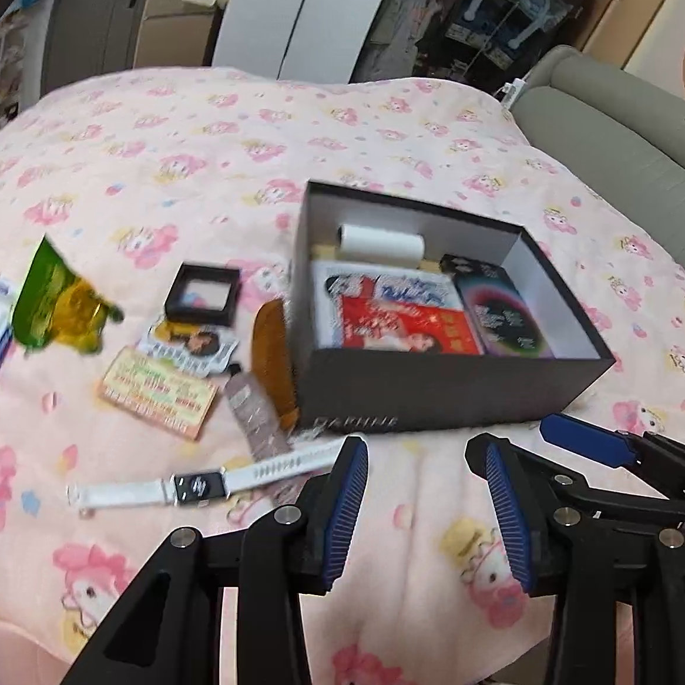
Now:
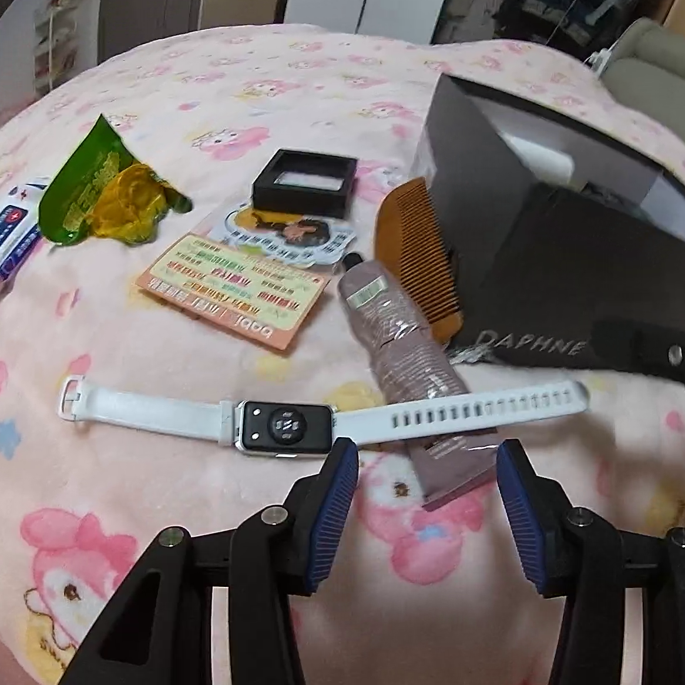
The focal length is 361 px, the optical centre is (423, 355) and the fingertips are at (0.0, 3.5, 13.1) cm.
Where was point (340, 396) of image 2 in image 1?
[229, 465]
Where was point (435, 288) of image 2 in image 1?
[282, 392]
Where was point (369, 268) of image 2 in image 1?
[241, 379]
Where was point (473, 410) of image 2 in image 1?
[296, 462]
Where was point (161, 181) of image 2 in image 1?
[98, 297]
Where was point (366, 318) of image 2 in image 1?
[240, 416]
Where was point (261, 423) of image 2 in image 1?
[185, 487]
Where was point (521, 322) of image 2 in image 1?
[343, 410]
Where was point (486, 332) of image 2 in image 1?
[319, 418]
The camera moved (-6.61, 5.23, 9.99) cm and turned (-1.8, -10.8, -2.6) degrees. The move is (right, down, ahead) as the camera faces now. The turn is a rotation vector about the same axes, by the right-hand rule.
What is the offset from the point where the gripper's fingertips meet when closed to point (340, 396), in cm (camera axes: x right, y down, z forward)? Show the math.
Match in image 1: (229, 465)
Lens distortion: too large to triangulate
Depth by eye ≈ 16.1 cm
Right of the camera = (x − centre x) × depth ÷ focal length = (340 − 423) × 16.1 ÷ 361 = -3.7 cm
Down from the camera = (y − centre y) × depth ÷ focal length = (396 − 355) × 16.1 ÷ 361 = 1.8 cm
From the fingertips = (right, down, depth) − fingertips = (-3.7, 1.8, 16.1) − (0.0, 3.5, 13.1) = (-3.7, -1.7, 3.0) cm
If I closed now, would that point be between the fingertips? no
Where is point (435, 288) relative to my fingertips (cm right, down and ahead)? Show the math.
Match in image 1: (282, 392)
Lens distortion: small
Corrected for the turn = (282, 392) rotated by (1.8, 10.8, 2.6) degrees = (355, 374)
Disparity in y = 374 − 288 = 86 px
Pixels from centre = 374 − 355 = 19 px
Depth = (focal length × move down − pixels from centre × move ahead) ÷ disparity = (361 × 5.23 − 19 × 9.99) ÷ 86 = (1888.03 − 189.81) ÷ 86 = 1698.22 ÷ 86 = 19.7 cm
Right of the camera = (x − centre x) × depth ÷ focal length = (435 − 423) × 19.7 ÷ 361 = 0.7 cm
Down from the camera = (y − centre y) × depth ÷ focal length = (288 − 355) × 19.7 ÷ 361 = -3.7 cm
From the fingertips = (right, down, depth) − fingertips = (0.7, -3.7, 19.7) − (0.0, 3.5, 13.1) = (0.7, -7.2, 6.6) cm
If I closed now, would that point be between the fingertips? no
